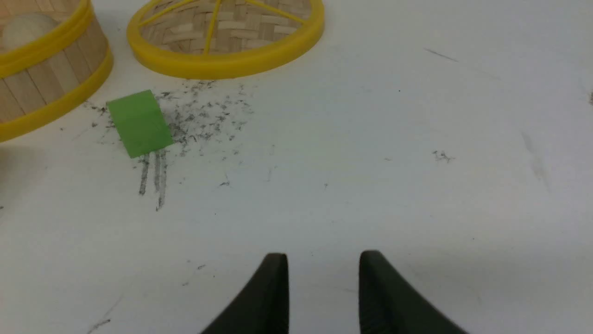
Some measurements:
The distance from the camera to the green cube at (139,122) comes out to 0.32 meters.
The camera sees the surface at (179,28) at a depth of 0.44 meters.
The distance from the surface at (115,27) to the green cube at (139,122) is 0.26 meters.
